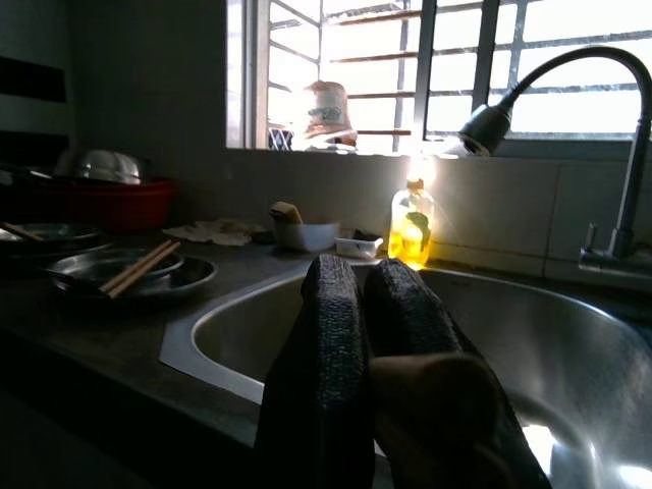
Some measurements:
- Which of point (420, 146) and point (331, 127) is the camera farther from?
- point (331, 127)
- how far between point (309, 324) and the yellow soap bottle at pixel (410, 223)
Measure in inches.
- 25.2 inches
- Estimate the distance that separates point (420, 146) and point (302, 245). Measure in inches.
- 11.9 inches
